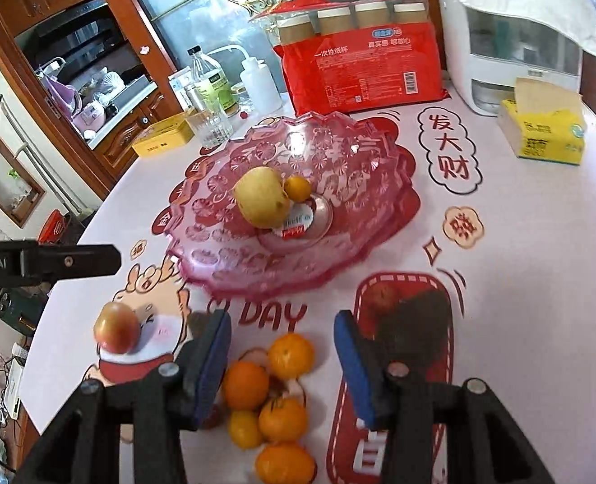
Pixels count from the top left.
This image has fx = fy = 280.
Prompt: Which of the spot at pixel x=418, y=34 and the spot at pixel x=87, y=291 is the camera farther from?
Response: the spot at pixel x=87, y=291

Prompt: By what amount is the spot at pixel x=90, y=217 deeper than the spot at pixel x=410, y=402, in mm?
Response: 1187 mm

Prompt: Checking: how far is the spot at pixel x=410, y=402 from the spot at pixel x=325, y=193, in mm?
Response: 310 mm

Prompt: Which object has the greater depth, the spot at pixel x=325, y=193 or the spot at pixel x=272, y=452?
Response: the spot at pixel x=325, y=193

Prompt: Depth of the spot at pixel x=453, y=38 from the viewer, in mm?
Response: 310 mm

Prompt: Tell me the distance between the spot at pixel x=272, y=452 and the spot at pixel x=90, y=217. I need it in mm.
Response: 1625 mm

